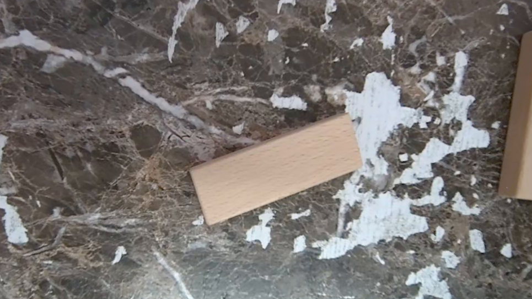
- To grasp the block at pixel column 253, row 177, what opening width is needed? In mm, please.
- 29 mm
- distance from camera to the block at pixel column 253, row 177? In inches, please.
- 7.6 in
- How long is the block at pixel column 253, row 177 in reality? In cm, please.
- 8.9 cm
